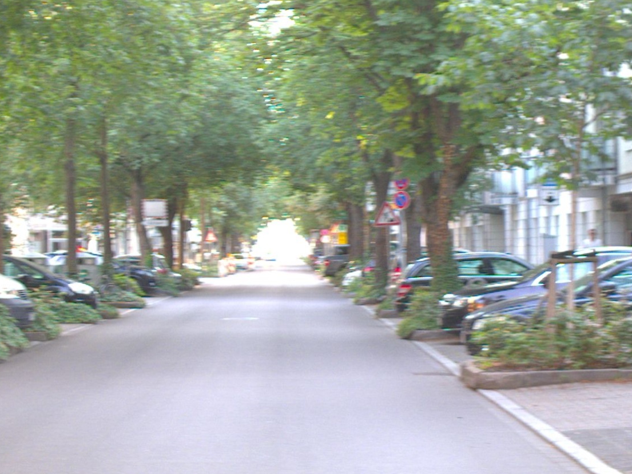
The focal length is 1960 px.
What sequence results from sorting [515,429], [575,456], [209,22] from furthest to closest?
[209,22], [515,429], [575,456]

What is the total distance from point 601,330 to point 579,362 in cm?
144

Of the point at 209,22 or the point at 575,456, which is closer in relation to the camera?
the point at 575,456

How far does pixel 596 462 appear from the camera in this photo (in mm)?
14428

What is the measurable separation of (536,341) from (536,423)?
424 cm

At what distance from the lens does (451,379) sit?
23.9 metres

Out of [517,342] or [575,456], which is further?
[517,342]

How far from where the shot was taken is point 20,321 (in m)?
30.9

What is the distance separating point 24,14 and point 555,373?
1468 centimetres

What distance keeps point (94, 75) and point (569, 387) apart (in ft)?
67.8

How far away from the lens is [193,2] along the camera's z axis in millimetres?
40128

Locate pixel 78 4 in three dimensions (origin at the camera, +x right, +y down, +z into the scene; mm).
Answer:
(-4158, -4030, 34209)

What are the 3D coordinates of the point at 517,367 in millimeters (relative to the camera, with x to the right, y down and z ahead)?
(2301, 1488, 22445)

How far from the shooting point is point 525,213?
78.7m

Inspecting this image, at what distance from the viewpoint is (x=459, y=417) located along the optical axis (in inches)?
734

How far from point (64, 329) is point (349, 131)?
26.3 metres

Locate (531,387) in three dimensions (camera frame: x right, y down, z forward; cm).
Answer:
(238, 165, 2167)

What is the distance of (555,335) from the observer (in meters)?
22.1

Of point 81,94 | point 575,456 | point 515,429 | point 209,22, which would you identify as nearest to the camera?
point 575,456

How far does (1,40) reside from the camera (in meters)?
34.7

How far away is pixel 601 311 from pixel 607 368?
1.97 m

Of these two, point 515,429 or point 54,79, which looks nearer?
point 515,429

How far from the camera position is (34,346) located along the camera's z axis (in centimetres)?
3155
